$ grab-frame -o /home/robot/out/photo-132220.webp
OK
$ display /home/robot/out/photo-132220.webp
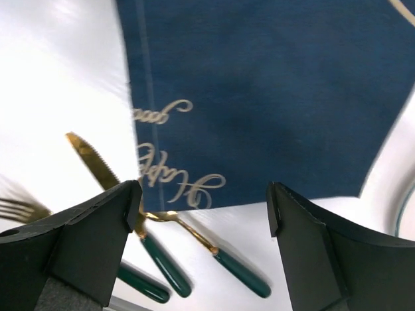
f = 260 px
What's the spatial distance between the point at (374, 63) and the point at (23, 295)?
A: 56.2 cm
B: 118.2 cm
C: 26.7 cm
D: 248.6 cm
C
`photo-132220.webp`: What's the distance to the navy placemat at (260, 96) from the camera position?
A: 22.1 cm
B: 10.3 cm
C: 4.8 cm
A
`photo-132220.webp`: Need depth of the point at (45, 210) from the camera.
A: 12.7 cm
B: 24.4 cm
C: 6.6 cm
B
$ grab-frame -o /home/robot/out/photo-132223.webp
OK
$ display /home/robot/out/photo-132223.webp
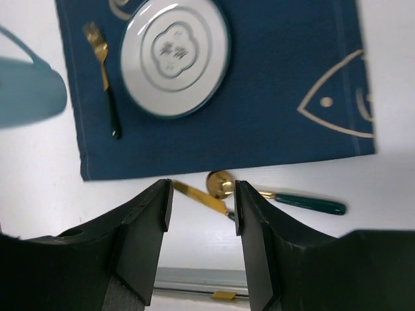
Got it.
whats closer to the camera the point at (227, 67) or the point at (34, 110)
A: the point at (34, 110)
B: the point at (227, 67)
A
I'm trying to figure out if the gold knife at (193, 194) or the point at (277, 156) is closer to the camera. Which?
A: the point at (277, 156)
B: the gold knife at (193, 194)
A
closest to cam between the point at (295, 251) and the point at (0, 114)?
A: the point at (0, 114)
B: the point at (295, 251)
B
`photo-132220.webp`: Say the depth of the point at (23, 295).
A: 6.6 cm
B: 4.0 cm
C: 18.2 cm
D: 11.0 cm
A
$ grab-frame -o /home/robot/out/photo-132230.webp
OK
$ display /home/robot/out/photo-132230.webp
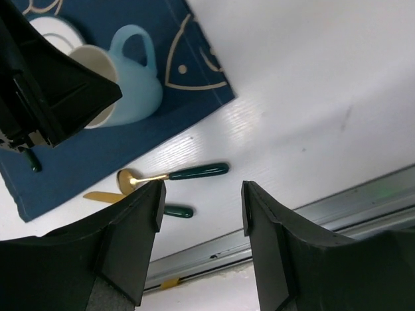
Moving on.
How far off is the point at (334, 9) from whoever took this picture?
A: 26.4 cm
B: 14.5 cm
A
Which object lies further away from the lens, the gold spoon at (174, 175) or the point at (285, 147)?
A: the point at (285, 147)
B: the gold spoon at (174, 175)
B
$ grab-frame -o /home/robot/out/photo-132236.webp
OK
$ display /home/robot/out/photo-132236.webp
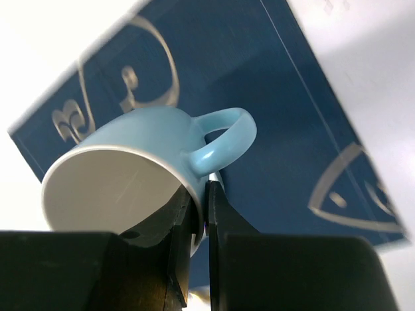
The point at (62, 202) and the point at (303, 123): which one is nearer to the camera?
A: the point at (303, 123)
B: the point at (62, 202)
B
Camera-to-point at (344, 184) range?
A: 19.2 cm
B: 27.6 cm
B
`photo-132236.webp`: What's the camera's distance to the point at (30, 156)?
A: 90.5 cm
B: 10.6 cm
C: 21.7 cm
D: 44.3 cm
D
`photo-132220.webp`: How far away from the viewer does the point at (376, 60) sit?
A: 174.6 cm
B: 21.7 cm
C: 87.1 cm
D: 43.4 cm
B
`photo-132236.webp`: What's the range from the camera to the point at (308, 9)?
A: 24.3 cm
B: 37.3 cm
A
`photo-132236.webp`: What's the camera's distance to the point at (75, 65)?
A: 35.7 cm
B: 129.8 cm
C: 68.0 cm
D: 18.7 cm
A
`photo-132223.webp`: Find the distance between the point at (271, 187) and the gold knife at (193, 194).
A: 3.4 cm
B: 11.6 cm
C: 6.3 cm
B
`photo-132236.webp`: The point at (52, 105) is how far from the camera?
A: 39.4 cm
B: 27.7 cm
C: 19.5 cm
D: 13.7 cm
A
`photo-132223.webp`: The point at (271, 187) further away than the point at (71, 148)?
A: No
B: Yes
A
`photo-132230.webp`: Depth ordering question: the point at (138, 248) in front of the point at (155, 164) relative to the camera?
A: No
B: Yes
B
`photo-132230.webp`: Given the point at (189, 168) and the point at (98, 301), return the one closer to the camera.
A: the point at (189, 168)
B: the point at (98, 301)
B
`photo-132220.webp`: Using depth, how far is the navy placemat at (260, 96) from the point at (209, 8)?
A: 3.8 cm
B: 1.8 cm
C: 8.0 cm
C
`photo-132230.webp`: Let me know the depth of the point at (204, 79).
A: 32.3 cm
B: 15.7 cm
A
